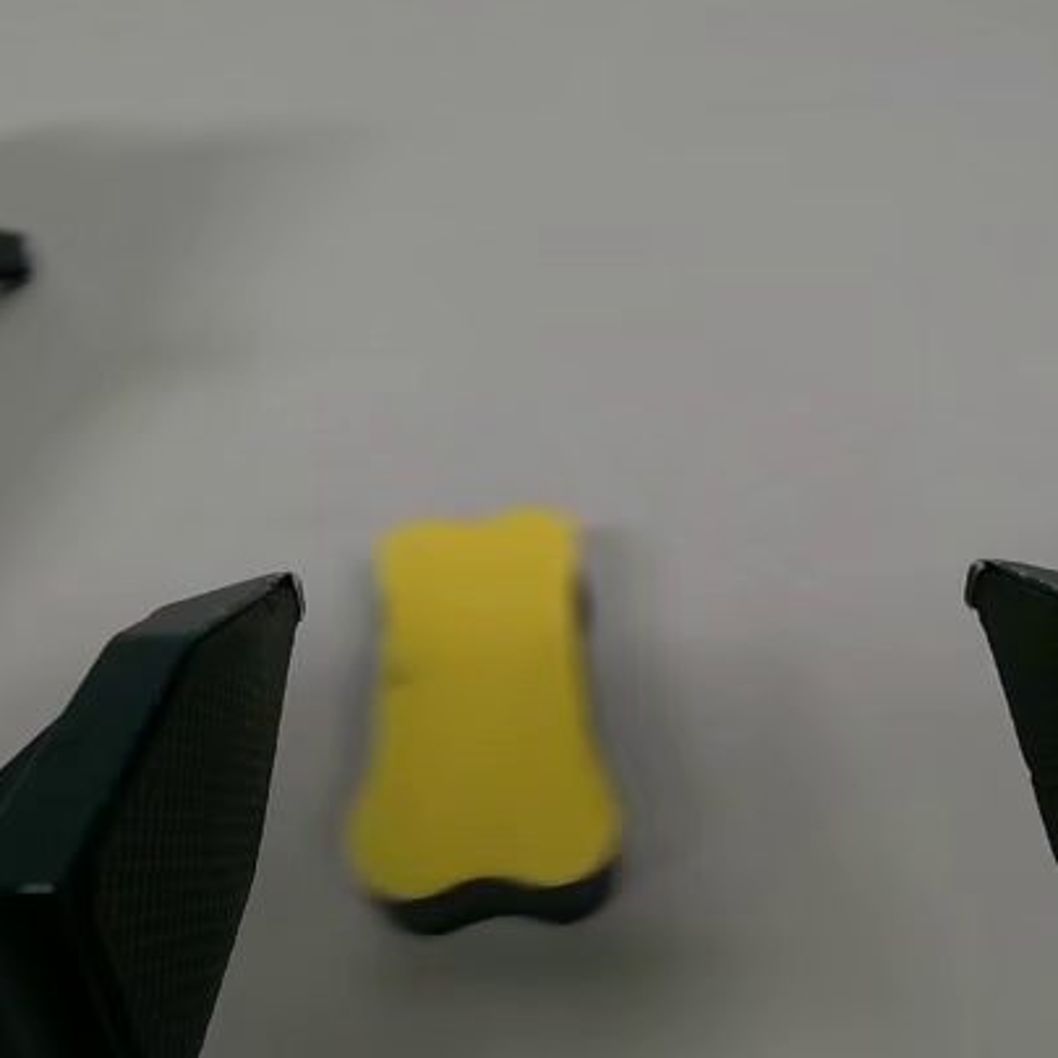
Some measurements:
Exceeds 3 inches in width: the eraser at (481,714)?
no

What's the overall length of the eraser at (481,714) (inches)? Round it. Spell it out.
two inches

